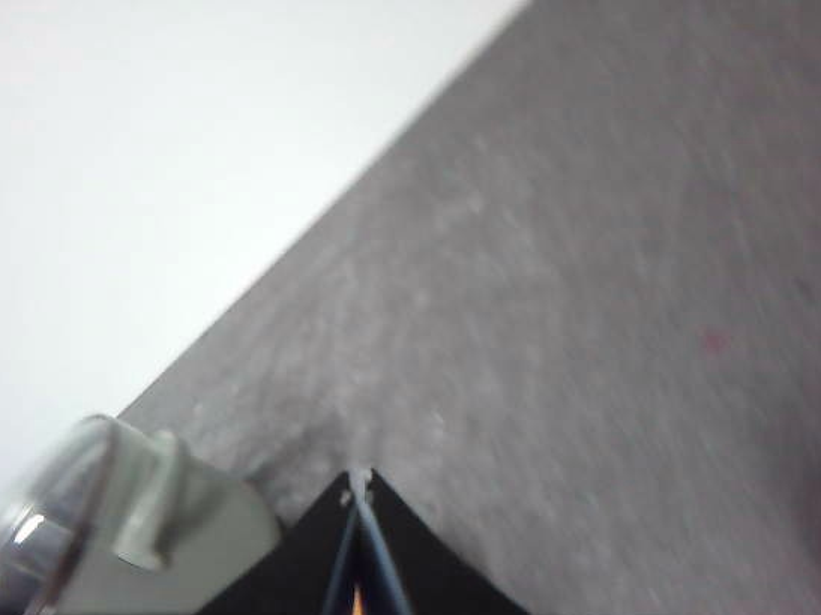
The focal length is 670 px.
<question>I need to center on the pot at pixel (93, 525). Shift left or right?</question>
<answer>left</answer>
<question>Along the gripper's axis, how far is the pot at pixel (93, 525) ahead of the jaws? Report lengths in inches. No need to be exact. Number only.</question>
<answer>6</answer>
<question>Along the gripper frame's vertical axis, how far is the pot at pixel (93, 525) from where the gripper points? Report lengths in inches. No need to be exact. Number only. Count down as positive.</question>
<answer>5</answer>
